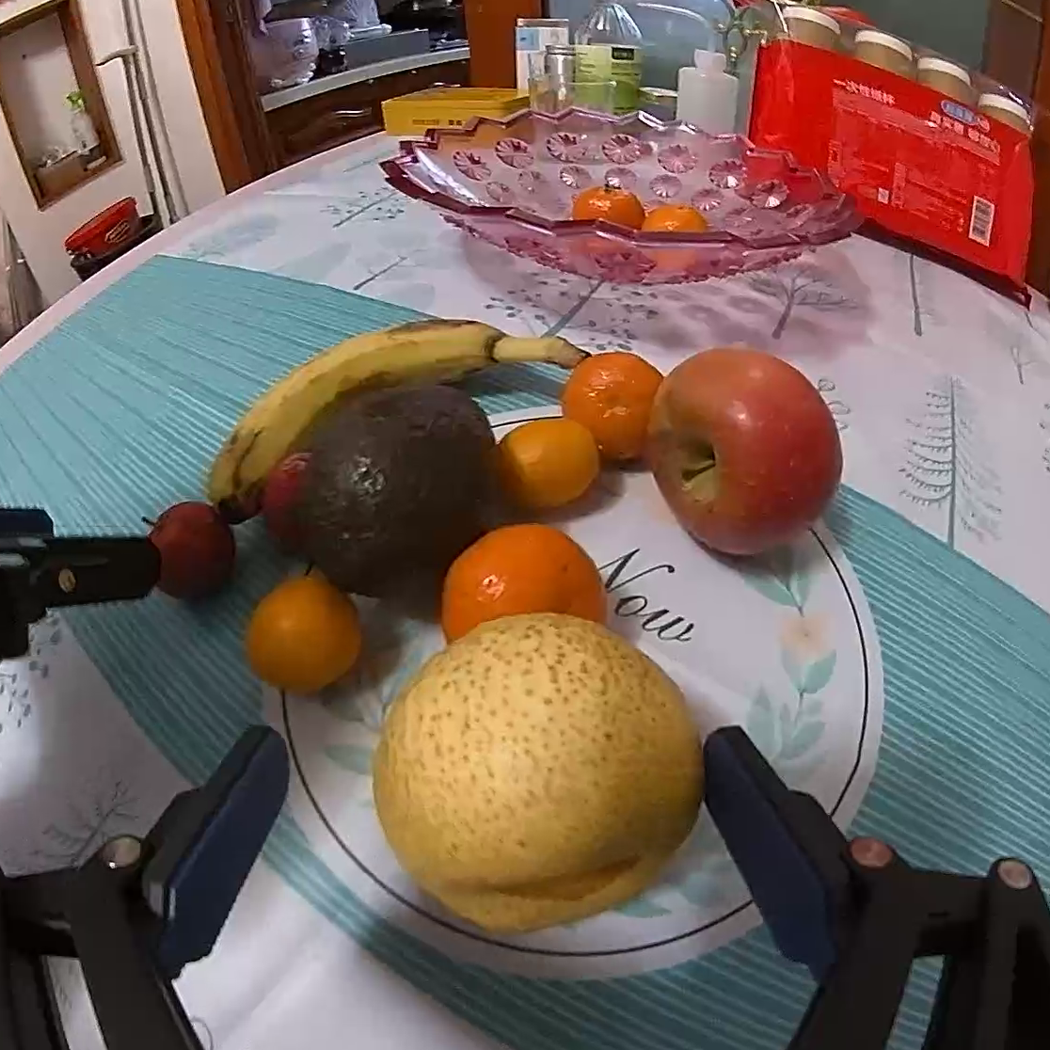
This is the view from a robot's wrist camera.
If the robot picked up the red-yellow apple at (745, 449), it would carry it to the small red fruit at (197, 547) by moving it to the left in the frame.
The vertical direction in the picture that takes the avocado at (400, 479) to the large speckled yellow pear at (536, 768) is down.
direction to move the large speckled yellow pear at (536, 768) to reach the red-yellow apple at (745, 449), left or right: right
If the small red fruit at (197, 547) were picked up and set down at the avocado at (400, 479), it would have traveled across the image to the right.
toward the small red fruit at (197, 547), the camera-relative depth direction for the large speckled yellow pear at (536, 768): farther
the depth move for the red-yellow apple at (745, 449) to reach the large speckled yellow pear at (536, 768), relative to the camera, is closer
